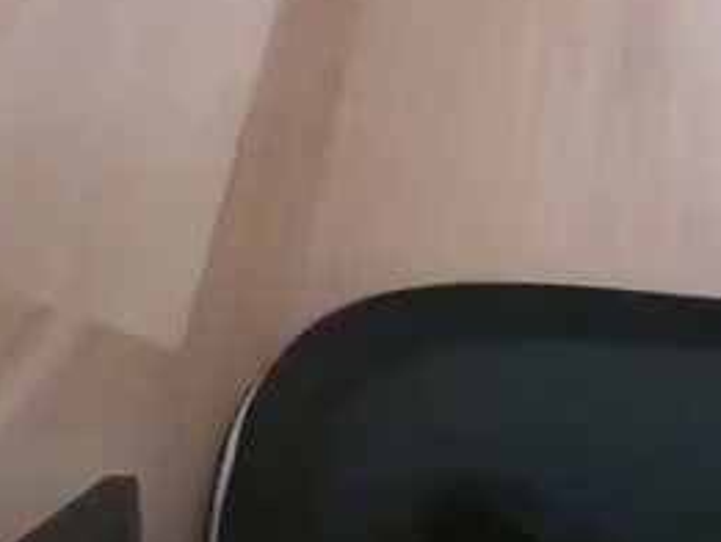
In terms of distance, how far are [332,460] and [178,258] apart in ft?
0.114

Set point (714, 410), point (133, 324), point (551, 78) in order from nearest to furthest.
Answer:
point (133, 324), point (714, 410), point (551, 78)

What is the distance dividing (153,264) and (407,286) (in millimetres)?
37

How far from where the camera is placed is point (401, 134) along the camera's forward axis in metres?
0.145

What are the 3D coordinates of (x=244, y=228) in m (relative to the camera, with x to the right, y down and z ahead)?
(-0.017, -0.006, 0.129)

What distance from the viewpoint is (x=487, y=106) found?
154 mm

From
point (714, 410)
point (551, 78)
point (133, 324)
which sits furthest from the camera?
point (551, 78)

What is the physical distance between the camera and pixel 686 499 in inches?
5.15

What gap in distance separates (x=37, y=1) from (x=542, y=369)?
0.299 ft

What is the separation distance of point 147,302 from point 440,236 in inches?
1.83

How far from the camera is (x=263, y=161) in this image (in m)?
0.134

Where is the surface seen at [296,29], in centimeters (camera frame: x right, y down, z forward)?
(-1.1, -3.8, 14.6)

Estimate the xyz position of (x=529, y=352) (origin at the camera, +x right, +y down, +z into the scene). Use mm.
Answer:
(23, 12, 131)

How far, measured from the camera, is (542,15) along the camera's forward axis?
0.167m

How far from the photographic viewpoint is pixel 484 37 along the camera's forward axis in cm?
16.0

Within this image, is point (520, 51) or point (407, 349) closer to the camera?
point (407, 349)

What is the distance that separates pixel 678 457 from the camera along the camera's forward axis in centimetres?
13.3

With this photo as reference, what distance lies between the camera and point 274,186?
0.133 m

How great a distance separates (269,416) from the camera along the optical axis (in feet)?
0.376

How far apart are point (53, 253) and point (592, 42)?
103 mm

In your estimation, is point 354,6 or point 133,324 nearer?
point 133,324

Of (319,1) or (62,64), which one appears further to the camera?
(319,1)

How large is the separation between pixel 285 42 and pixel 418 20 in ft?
0.081
